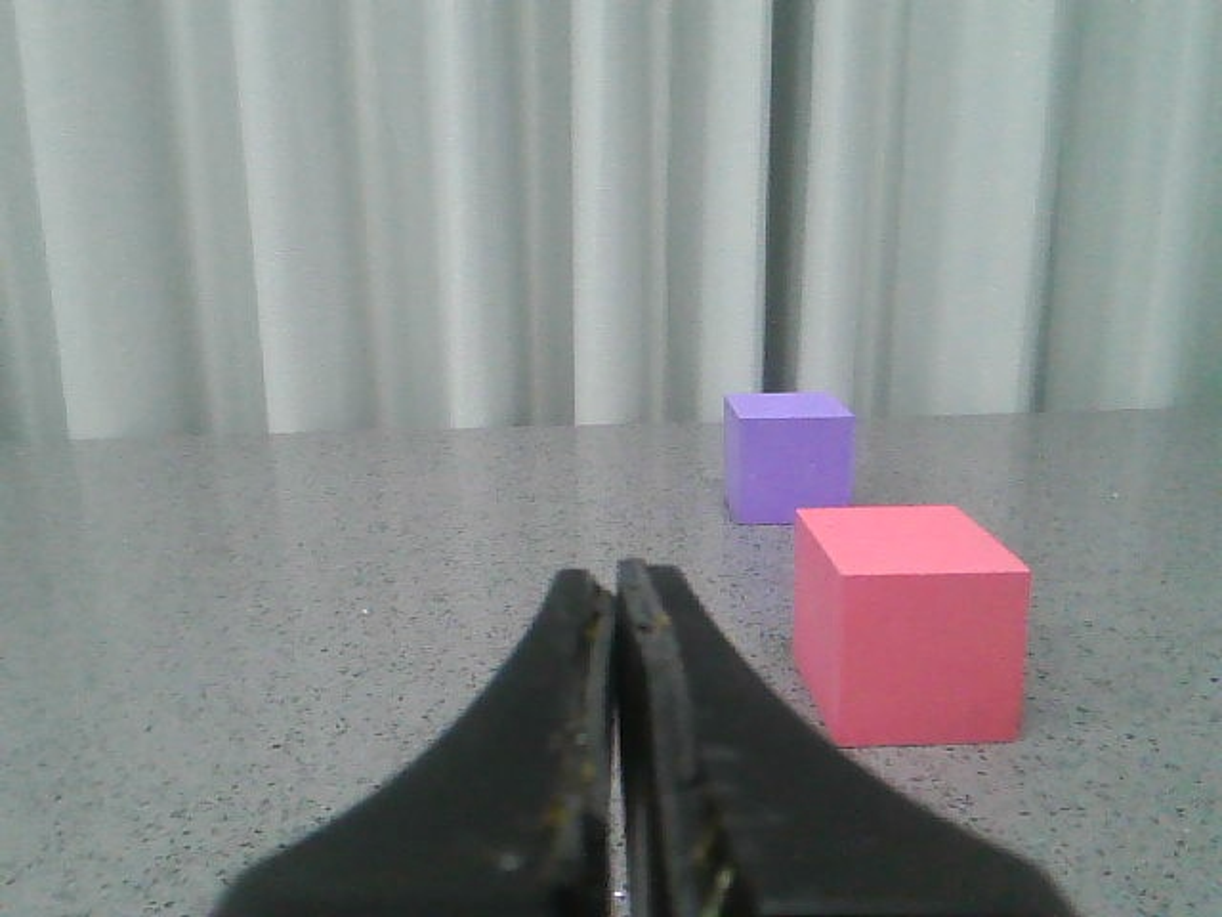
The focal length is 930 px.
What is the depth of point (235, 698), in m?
0.341
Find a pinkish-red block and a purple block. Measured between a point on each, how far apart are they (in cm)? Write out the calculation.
Pinkish-red block: at (911, 619), depth: about 29.5 cm
Purple block: at (787, 457), depth: about 49.5 cm
Difference across the image: about 4.2 cm
Depth difference = 49.5 - 29.5 = 20.0 cm
Total distance = sqrt(difference across the image^2 + depth difference^2) = sqrt(4.2^2 + 20.0^2) = 20.4 cm
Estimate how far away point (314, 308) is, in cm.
69.6
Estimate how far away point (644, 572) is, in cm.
11.1
